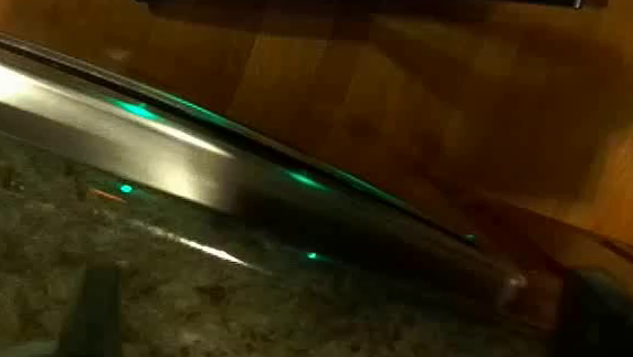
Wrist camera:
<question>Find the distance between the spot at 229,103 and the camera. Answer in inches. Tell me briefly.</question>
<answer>Looks like 48.4 in.</answer>
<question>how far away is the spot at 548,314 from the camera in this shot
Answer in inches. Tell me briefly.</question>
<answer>14.0 in.</answer>
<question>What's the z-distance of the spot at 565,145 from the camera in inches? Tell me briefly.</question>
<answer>It's roughly 48.6 in from the lens.</answer>
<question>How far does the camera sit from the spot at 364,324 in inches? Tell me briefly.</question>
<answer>It's 12.5 in away.</answer>
